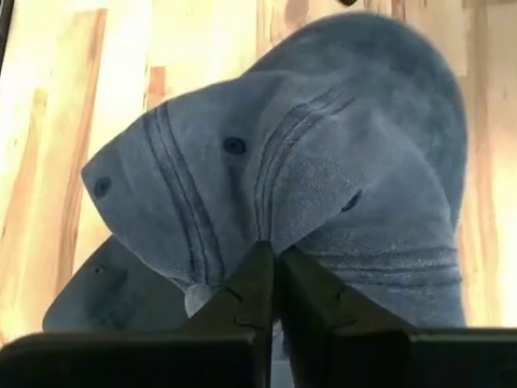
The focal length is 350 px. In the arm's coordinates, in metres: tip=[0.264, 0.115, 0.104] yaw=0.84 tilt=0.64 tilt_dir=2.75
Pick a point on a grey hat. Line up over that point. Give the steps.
Grey hat: at (304, 156)
Spot straight below the gripper: (305, 266)
Offset right in the picture ~ 0.009 m
Offset up in the picture ~ 0.031 m
Picture right, in the arm's axes = (cos(yaw), sin(yaw)) = (cos(0.84), sin(0.84)) = (0.667, 0.745)
Picture up, in the arm's axes = (-sin(yaw), cos(yaw)) = (-0.745, 0.667)
Move = offset right * picture right + offset up * picture up = 0.009 * (0.667, 0.745) + 0.031 * (-0.745, 0.667) = (-0.017, 0.027) m
Goal = tip + move = (0.264, 0.115) + (-0.017, 0.027) = (0.247, 0.142) m
Length of the move = sqrt((-0.017)**2 + 0.027**2) = 0.032 m
Lined up already (within 0.02 m)? 0.032 >= 0.02, so no
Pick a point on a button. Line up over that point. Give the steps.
Button: at (234, 144)
Spot straight below the gripper: (305, 266)
Offset right in the picture ~ -0.016 m
Offset up in the picture ~ 0.038 m
Picture right, in the arm's axes = (cos(yaw), sin(yaw)) = (cos(0.84), sin(0.84)) = (0.667, 0.745)
Picture up, in the arm's axes = (-sin(yaw), cos(yaw)) = (-0.745, 0.667)
Move = offset right * picture right + offset up * picture up = -0.016 * (0.667, 0.745) + 0.038 * (-0.745, 0.667) = (-0.039, 0.013) m
Goal = tip + move = (0.264, 0.115) + (-0.039, 0.013) = (0.225, 0.128) m
Length of the move = sqrt((-0.039)**2 + 0.013**2) = 0.041 m
Lined up already (within 0.02 m)? 0.041 >= 0.02, so no
